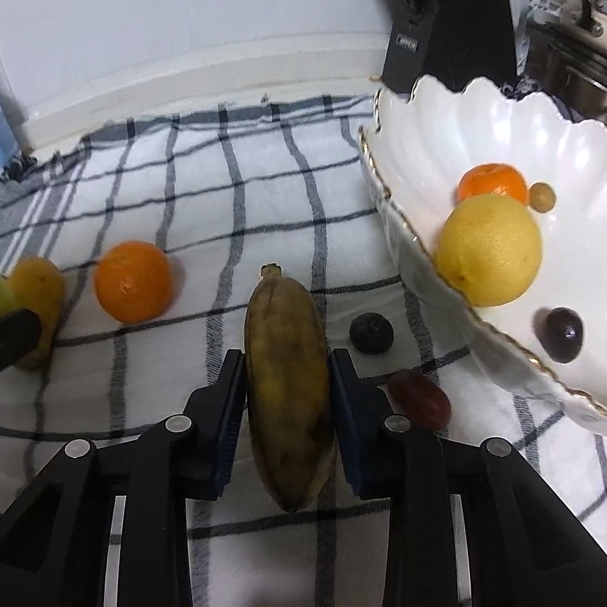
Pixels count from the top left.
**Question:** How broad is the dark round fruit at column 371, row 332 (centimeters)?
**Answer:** 2 cm

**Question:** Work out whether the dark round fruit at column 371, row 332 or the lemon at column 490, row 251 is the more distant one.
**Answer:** the dark round fruit

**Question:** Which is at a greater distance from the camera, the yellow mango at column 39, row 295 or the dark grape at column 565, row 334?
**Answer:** the yellow mango

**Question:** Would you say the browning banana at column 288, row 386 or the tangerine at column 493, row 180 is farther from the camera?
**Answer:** the tangerine

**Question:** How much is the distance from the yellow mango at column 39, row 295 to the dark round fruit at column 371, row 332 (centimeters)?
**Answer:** 19 cm

